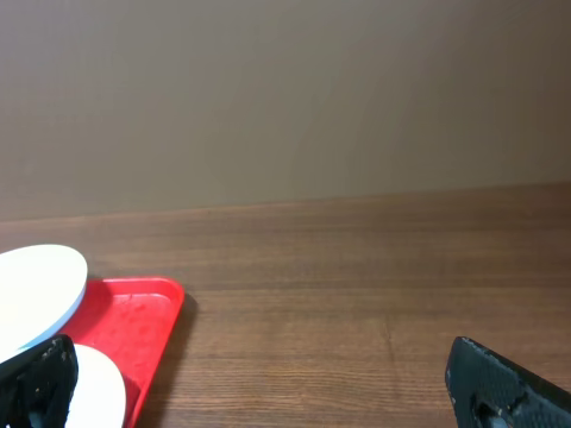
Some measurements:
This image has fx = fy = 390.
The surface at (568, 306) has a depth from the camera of 0.363 metres.
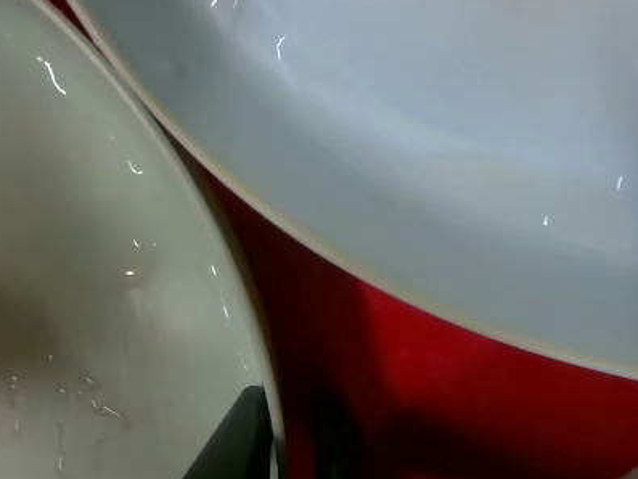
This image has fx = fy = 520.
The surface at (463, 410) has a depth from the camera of 0.090 metres.
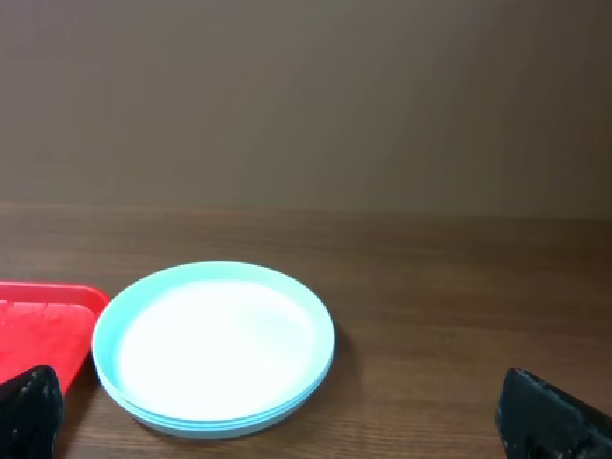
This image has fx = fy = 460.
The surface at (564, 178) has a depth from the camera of 0.627 metres.
